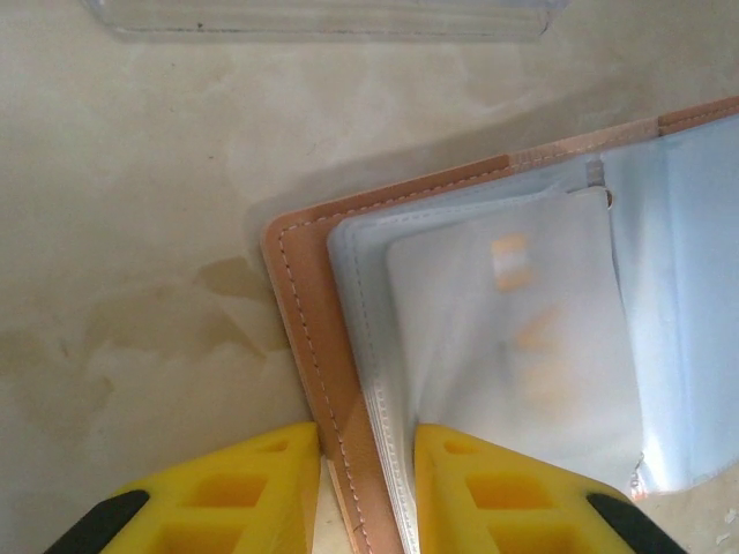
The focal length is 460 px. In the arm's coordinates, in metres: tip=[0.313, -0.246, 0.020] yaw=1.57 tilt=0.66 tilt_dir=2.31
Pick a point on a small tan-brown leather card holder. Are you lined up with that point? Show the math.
Small tan-brown leather card holder: at (304, 334)
Spot straight below the gripper: (363, 444)
Gap right in the image: about -0.012 m
Gap up in the image: about 0.024 m
Image right, in the arm's axes = (cos(yaw), sin(yaw)) = (cos(1.57), sin(1.57)) = (0.001, 1.000)
Image up, in the arm's axes = (-sin(yaw), cos(yaw)) = (-1.000, 0.001)
Move = gap right * image right + gap up * image up = -0.012 * (0.001, 1.000) + 0.024 * (-1.000, 0.001) = (-0.024, -0.012) m
New position = tip + move = (0.313, -0.246) + (-0.024, -0.012) = (0.289, -0.258) m
Length of the move = sqrt((-0.024)^2 + (-0.012)^2) = 0.027 m
Lined up (within 0.02 m)? 0.027 >= 0.02, so no
